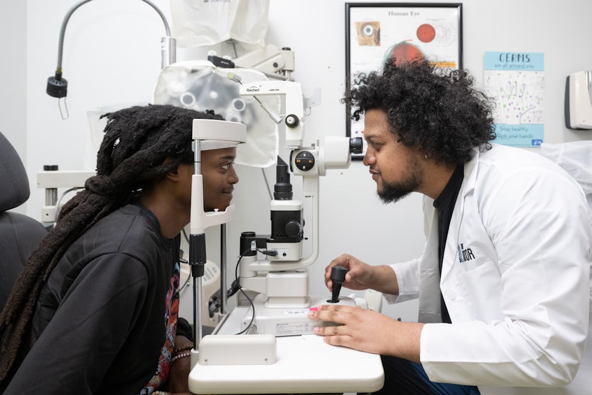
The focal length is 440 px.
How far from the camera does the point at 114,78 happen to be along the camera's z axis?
202 cm

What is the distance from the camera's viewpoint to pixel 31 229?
3.71 ft

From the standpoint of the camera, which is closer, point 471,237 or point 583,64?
point 471,237

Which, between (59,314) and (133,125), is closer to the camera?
(59,314)

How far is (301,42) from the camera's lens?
199 centimetres

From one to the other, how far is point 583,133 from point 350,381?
1.86 meters

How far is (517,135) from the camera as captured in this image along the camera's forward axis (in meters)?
2.04

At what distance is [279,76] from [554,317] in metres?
1.29

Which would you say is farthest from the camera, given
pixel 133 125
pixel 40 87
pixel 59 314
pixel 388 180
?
pixel 40 87

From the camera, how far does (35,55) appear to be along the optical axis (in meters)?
2.01

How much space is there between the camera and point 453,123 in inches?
42.6

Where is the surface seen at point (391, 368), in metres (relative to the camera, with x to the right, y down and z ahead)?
(0.26, 0.47, 1.21)

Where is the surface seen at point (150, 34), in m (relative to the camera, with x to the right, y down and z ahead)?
(-0.66, -0.74, 2.01)

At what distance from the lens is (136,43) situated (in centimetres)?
201

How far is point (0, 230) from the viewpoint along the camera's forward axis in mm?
1056

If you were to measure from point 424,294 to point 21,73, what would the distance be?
1.94 m

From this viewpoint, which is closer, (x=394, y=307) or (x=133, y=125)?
(x=133, y=125)

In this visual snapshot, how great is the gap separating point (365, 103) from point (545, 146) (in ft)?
1.76

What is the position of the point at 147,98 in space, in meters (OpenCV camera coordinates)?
(-0.69, -0.46, 2.05)

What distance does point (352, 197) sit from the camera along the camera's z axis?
203 cm

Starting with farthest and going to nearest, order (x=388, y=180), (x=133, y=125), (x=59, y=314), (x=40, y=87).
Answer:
(x=40, y=87) > (x=388, y=180) > (x=133, y=125) > (x=59, y=314)

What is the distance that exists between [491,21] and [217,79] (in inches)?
50.9

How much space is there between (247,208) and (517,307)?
136cm
